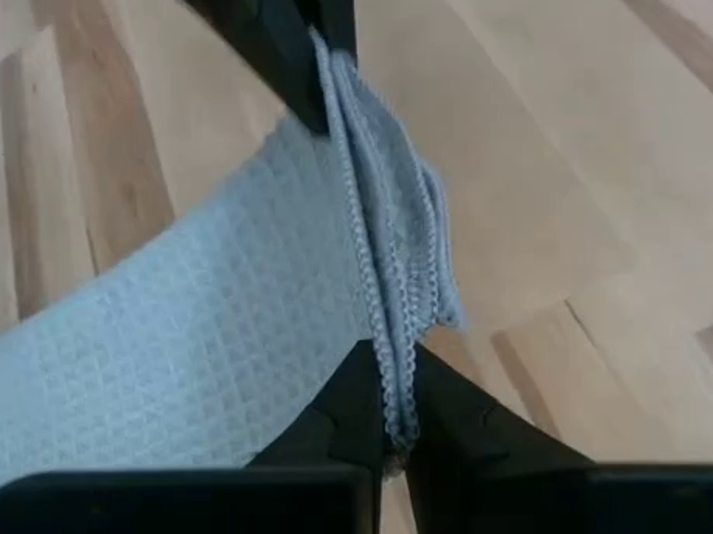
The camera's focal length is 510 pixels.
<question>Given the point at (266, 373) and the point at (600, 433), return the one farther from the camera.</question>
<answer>point at (266, 373)</answer>
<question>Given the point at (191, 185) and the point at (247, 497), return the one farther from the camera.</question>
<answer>point at (191, 185)</answer>
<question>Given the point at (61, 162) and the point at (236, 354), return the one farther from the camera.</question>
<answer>point at (61, 162)</answer>
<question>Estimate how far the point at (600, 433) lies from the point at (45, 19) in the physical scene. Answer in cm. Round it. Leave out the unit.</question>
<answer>35</answer>
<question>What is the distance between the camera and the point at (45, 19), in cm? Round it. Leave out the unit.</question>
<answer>29</answer>
